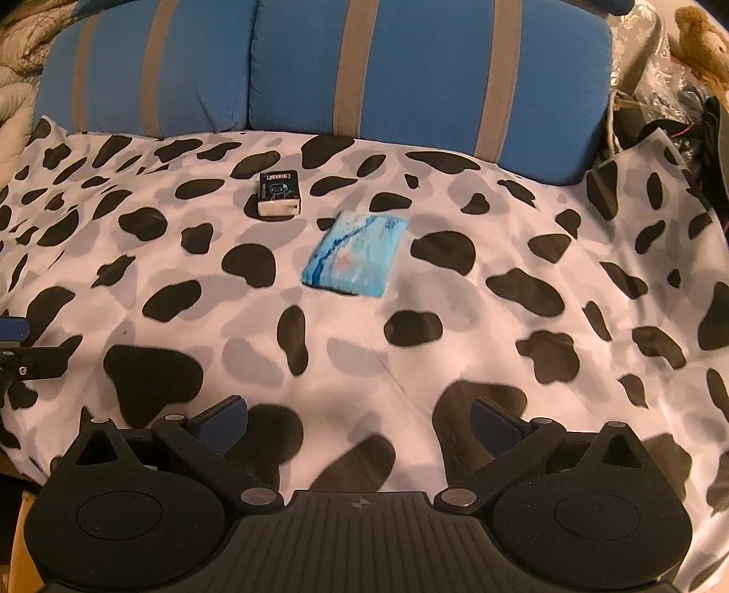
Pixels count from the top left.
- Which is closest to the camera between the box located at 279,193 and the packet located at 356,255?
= packet
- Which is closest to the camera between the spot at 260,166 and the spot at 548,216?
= spot at 548,216
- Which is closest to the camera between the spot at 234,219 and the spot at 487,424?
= spot at 487,424
